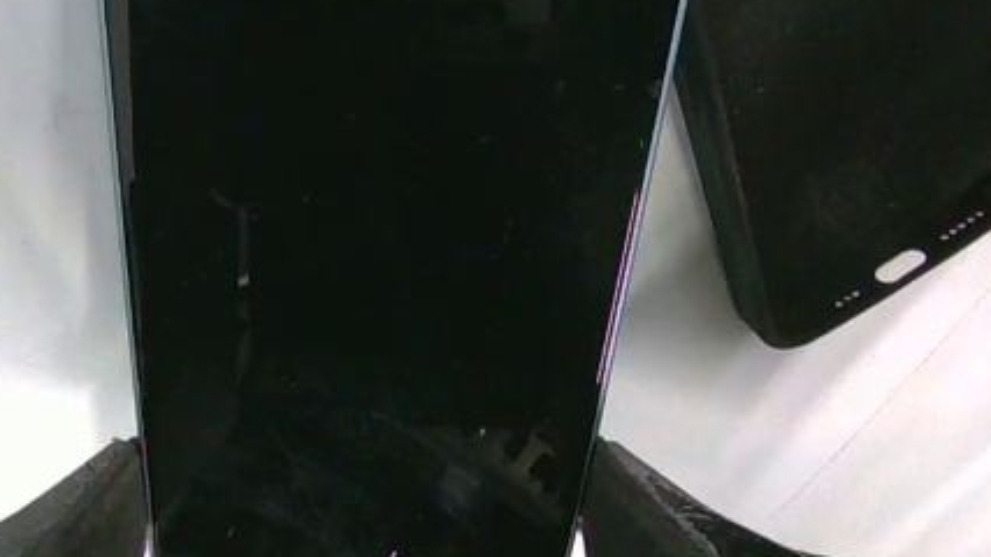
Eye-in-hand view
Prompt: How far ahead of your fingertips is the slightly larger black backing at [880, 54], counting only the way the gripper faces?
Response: The slightly larger black backing at [880, 54]: 71 mm.

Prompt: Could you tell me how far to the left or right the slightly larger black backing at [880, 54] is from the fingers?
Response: Looks like 96 mm right.

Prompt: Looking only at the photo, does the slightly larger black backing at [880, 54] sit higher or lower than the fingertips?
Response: The slightly larger black backing at [880, 54] is higher in the photo.

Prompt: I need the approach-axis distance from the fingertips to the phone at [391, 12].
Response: 13 mm ahead.

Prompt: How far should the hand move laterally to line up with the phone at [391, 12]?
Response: From here, 3 mm right.

